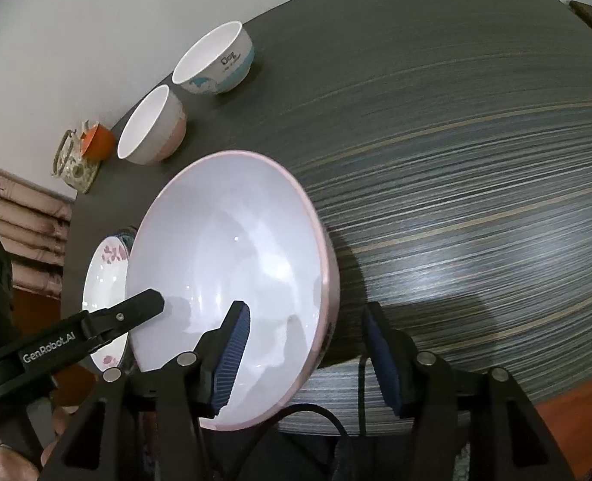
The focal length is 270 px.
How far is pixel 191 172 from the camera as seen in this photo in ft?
0.530

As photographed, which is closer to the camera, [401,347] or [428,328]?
[401,347]

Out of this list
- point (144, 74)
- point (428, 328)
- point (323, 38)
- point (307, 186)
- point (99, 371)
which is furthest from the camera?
point (144, 74)

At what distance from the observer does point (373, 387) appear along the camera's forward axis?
15.2cm

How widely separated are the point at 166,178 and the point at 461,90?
0.346 m

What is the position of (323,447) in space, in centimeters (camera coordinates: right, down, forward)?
(2.2, 17.8, 17.7)

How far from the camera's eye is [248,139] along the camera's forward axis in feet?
0.848

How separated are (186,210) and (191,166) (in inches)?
1.48

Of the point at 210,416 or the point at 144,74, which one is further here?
the point at 144,74

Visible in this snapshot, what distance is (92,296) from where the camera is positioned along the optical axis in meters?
0.298

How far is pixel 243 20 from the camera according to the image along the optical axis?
1.179 feet

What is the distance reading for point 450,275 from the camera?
147 millimetres

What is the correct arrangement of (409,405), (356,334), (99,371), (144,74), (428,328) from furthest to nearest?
(144,74) > (99,371) > (356,334) > (428,328) > (409,405)

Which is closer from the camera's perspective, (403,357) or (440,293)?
(403,357)

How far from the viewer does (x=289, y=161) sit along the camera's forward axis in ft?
0.742

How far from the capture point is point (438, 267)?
0.151 meters

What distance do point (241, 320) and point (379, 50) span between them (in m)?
0.276

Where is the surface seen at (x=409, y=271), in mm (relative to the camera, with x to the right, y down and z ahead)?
(72, 20, 159)

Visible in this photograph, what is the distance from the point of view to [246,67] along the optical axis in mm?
280

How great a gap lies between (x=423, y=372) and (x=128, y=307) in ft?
0.553

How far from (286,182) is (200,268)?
4.51 inches

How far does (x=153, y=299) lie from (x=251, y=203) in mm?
98

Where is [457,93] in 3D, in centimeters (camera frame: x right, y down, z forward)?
(13.5, -12.3, 16.8)
